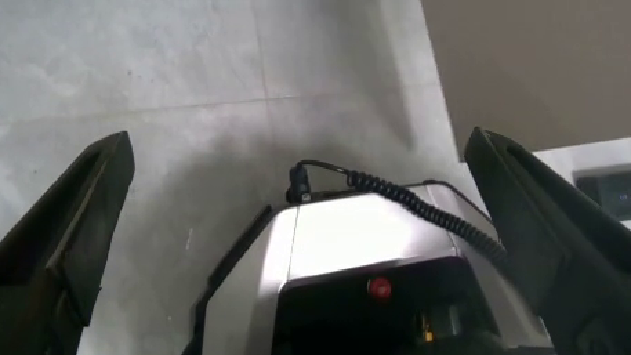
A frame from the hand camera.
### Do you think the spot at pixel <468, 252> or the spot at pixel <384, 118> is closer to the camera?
the spot at pixel <468, 252>

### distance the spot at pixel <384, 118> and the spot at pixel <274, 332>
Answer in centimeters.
47.6 cm

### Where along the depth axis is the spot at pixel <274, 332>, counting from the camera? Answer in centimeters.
55.0 cm

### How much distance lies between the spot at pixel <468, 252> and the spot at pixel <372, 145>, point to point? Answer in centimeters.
30.4 cm

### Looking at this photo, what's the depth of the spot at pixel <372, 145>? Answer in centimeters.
86.0 cm

